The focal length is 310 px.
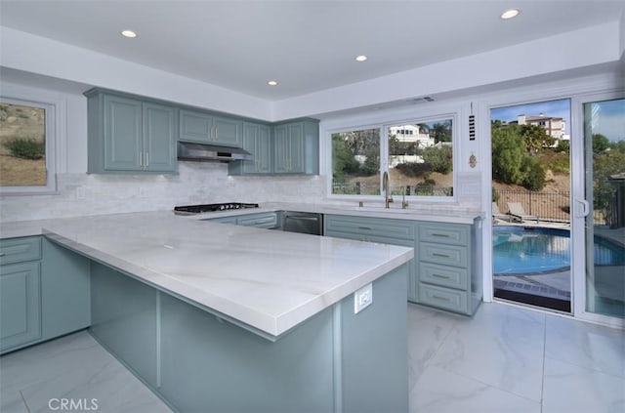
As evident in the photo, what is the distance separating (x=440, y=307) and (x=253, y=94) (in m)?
3.40

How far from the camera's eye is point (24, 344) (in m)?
2.37

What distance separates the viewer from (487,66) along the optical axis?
114 inches

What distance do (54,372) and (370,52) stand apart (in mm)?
3522

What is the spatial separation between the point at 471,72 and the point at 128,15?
2.93 meters

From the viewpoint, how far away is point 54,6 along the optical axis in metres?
2.13

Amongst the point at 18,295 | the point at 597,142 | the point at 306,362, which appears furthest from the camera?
the point at 597,142

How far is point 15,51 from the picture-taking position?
2.41 meters

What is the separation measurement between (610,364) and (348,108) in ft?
10.7

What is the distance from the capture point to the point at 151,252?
1438 millimetres

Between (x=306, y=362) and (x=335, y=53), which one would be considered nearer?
(x=306, y=362)

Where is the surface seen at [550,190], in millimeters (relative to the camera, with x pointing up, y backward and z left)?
(162, -3230, -2459)

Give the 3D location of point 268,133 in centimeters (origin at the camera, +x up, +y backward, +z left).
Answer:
(108, -461, 65)

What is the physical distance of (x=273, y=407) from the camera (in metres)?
1.14

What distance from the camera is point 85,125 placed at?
123 inches

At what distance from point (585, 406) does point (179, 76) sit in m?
4.29

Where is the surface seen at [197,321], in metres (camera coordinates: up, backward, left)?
(-0.54, -1.47, 0.54)

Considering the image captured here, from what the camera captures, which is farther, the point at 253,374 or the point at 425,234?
the point at 425,234

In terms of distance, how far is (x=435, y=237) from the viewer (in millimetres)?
3041

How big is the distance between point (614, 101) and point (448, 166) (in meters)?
1.44

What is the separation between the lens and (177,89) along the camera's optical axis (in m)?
3.43

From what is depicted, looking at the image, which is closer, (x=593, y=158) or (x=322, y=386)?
(x=322, y=386)

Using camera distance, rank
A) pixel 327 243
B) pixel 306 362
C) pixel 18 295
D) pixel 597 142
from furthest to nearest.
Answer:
pixel 597 142 → pixel 18 295 → pixel 327 243 → pixel 306 362
